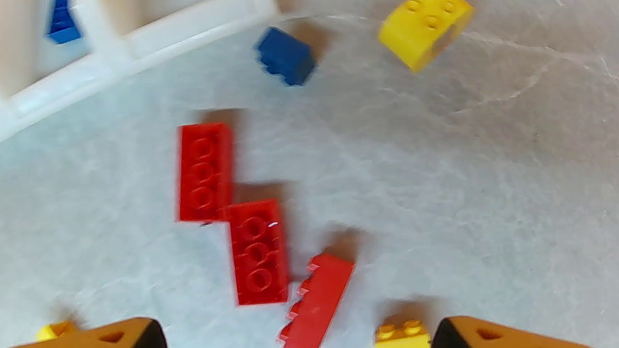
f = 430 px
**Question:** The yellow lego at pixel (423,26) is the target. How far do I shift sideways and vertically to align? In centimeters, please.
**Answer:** 8.2 cm to the right, then 1.6 cm up

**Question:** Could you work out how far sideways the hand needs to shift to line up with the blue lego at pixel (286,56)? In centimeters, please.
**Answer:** 0.4 cm to the left

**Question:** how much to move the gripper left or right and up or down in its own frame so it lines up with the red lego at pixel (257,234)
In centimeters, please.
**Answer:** 2.1 cm to the left, then 10.0 cm down

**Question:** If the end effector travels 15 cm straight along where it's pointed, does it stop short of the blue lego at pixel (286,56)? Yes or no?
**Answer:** Yes

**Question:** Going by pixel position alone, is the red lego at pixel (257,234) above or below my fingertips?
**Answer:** Above

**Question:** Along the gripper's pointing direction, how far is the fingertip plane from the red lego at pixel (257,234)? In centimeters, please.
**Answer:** 13.9 cm

